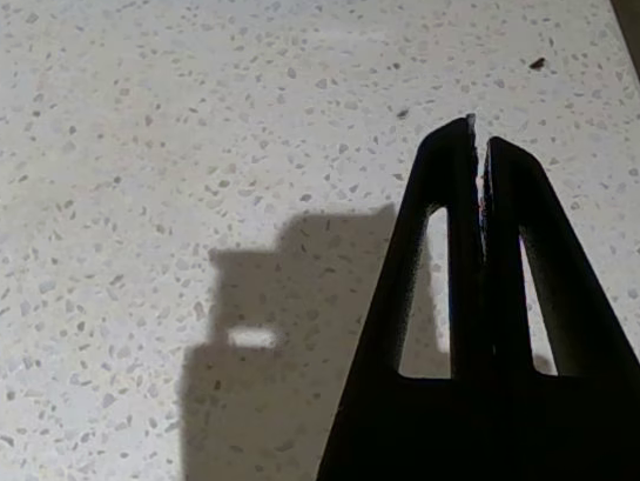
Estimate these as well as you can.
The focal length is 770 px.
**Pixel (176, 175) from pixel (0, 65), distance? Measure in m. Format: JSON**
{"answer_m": 0.086}

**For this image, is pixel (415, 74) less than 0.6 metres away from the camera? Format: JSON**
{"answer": true}

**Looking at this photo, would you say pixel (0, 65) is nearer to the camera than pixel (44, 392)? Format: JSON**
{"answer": false}

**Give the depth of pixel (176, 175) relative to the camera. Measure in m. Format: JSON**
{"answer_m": 0.285}

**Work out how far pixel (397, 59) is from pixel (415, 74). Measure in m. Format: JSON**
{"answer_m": 0.010}

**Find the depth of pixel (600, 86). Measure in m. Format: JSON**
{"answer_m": 0.291}

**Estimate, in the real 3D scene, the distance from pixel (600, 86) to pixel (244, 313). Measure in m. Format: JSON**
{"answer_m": 0.163}

